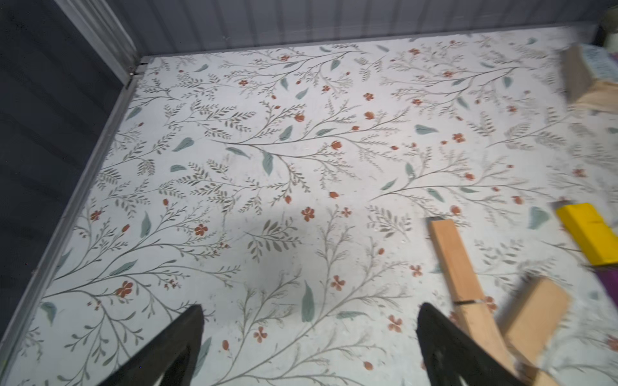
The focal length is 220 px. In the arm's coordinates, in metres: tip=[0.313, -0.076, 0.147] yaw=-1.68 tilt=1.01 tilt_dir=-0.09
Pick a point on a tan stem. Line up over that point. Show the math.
Tan stem: at (454, 261)
Spot straight below the gripper: (313, 323)
Error right in the image: about 0.142 m
Error up in the image: about 0.049 m
Image right, in the arm's axes = (cos(yaw), sin(yaw)) = (cos(-1.68), sin(-1.68)) = (-0.109, -0.994)
Image up, in the arm's axes = (-sin(yaw), cos(yaw)) = (0.994, -0.109)
Move = error right * image right + error up * image up = 0.142 * (-0.109, -0.994) + 0.049 * (0.994, -0.109) = (0.033, -0.146) m
New position = tip + move = (0.313, -0.076) + (0.033, -0.146) = (0.346, -0.222) m
Length of the move = sqrt(0.033^2 + (-0.146)^2) = 0.150 m
Lined up to begin with (within 0.02 m)? 0.150 >= 0.02, so no
